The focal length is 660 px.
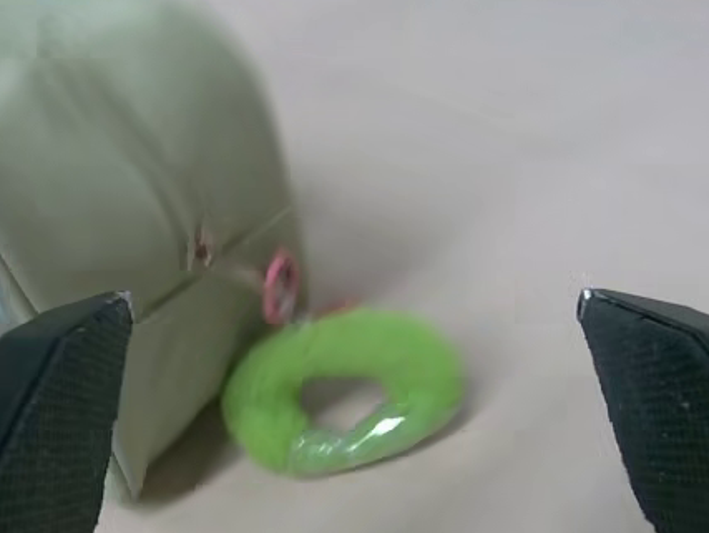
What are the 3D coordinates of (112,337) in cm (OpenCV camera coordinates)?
(-3.5, 1.0, 9.1)

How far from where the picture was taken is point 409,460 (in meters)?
0.199

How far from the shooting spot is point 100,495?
3.27 inches

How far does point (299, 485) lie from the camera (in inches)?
7.81

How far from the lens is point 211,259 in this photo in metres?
0.187

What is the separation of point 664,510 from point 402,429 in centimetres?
11.9

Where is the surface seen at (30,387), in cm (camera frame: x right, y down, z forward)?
(-3.4, 1.3, 6.6)

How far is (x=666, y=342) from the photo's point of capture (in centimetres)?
8.4

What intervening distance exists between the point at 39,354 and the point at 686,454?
2.97 inches

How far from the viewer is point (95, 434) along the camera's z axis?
0.082 meters

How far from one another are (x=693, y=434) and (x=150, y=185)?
135 millimetres

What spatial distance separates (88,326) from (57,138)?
0.308ft

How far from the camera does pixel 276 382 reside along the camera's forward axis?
0.688 feet

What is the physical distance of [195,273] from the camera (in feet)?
0.601

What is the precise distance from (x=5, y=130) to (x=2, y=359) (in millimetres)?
102

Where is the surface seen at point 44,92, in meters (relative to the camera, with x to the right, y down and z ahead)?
(-0.078, -0.044, 0.158)

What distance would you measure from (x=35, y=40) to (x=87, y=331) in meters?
0.121

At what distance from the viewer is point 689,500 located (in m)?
0.080
